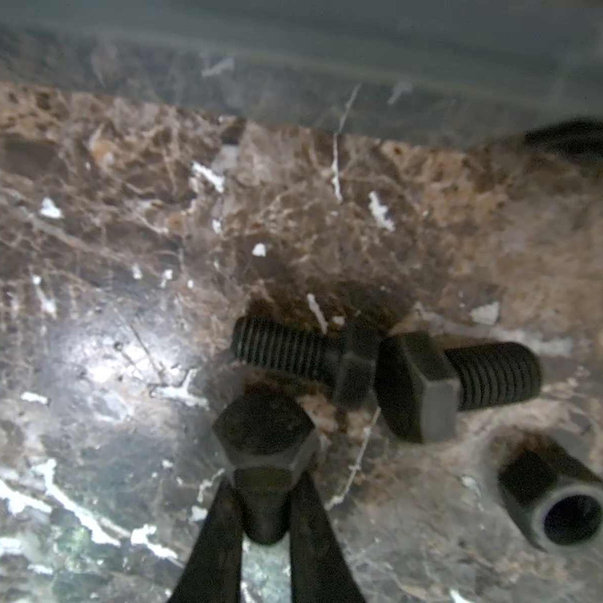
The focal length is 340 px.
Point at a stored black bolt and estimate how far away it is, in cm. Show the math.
Location: (335, 361)
Endpoints: (252, 317), (374, 374)
Apparent size = √((374 − 252)² + (374 − 317)²) = 135 px
Real size ≈ 2.9 cm
Distance = focal length × real size ÷ apparent size = 340 × 2.9 ÷ 135 = 7.3 cm
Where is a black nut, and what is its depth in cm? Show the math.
Location: (557, 499)
Endpoints: (522, 532), (588, 468)
Apparent size = √((588 − 522)² + (532 − 468)²) = 92 px
Real size ≈ 2.2 cm
Distance = focal length × real size ÷ apparent size = 340 × 2.2 ÷ 92 = 8.1 cm
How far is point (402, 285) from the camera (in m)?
0.08
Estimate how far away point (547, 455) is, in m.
0.09
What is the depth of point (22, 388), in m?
0.09
